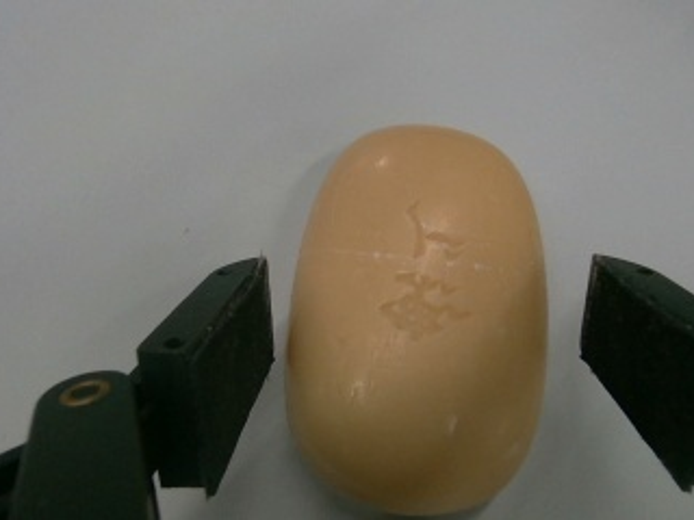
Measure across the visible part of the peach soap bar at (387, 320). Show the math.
Actual size ≈ 5.6 cm
Edges: (289, 320), (545, 320)
Size in the image = 545 - 289 = 256 px
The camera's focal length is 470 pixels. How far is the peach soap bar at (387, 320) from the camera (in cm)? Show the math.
Depth = focal length * actual size / size in the image = 470 * 5.6 / 256 = 10.3 cm
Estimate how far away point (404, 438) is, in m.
0.09
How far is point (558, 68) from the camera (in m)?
0.16
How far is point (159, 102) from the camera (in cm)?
14.7
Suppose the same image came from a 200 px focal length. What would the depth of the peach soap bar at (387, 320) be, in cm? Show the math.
Depth = focal length * actual size / size in the image = 200 * 5.6 / 256 = 4.4 cm
